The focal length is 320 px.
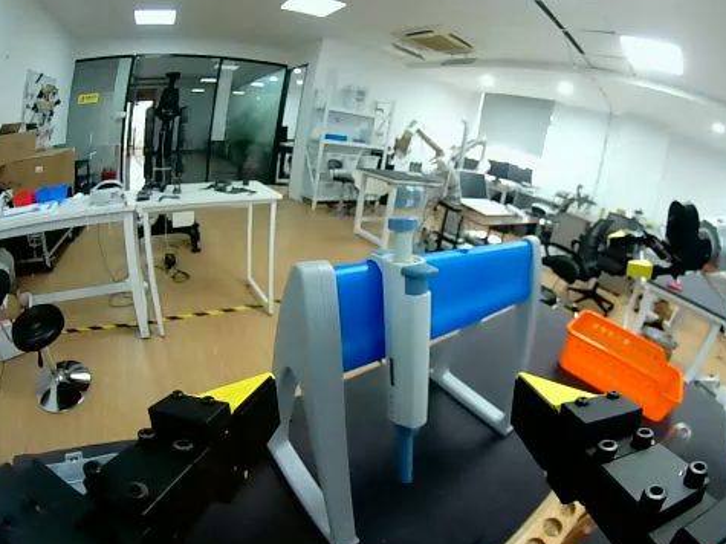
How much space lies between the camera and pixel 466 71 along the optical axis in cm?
414.5

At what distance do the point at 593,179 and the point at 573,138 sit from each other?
78.9 cm

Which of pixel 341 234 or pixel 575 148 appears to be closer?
pixel 341 234

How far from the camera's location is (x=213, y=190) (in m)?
1.62

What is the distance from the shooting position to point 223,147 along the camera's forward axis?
16.203ft

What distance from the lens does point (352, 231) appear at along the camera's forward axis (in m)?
3.77

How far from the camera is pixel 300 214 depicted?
413.3cm

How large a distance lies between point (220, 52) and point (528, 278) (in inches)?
228.72

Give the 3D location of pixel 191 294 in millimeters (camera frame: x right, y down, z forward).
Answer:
(-1184, 159, 2020)

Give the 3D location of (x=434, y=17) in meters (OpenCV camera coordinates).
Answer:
(0.701, -2.738, 2.639)

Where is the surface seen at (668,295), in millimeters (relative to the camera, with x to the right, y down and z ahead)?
(1590, 146, 1136)

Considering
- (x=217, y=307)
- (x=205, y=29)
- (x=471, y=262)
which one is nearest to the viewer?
(x=471, y=262)

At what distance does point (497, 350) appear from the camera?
59.1cm

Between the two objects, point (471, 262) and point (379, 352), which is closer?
point (379, 352)

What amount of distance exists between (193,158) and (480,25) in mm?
4684

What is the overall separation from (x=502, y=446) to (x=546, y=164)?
222.80 inches

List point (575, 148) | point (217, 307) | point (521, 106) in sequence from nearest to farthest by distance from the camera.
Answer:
1. point (217, 307)
2. point (575, 148)
3. point (521, 106)

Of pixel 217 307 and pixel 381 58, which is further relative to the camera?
pixel 381 58

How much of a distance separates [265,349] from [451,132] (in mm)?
5439

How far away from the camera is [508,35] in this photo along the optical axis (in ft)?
8.55

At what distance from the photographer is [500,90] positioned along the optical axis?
4814mm

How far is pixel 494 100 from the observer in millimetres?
5197

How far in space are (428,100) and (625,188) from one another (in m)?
3.65
